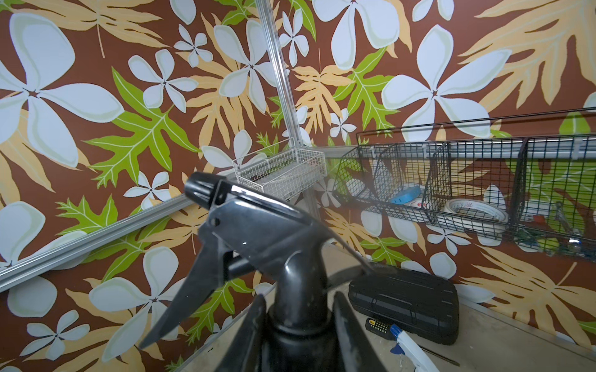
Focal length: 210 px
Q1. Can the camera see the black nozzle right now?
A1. Yes.

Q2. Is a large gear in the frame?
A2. No.

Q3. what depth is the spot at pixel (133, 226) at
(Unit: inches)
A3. 19.7

